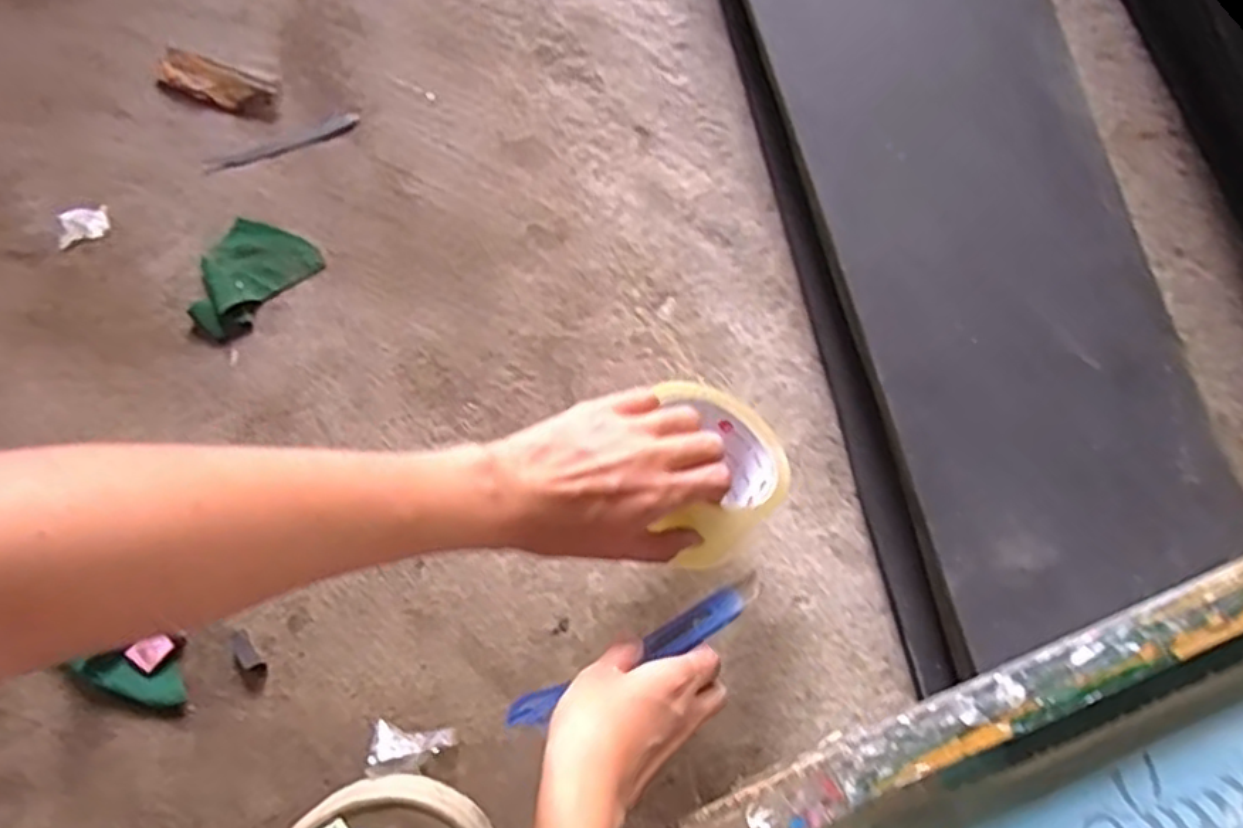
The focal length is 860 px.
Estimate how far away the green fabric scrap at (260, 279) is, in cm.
57.7
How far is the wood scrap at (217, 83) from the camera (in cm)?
60.5
